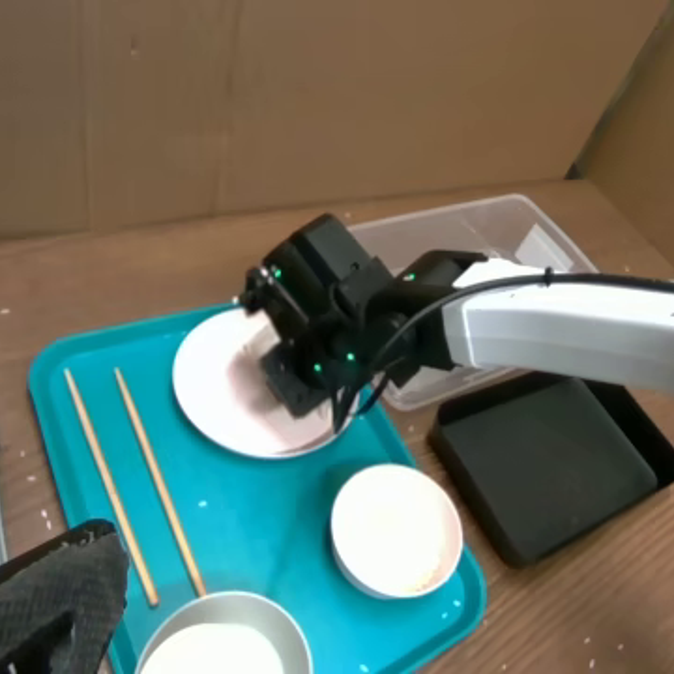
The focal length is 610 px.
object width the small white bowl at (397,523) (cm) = 11.7
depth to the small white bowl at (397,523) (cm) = 56.3
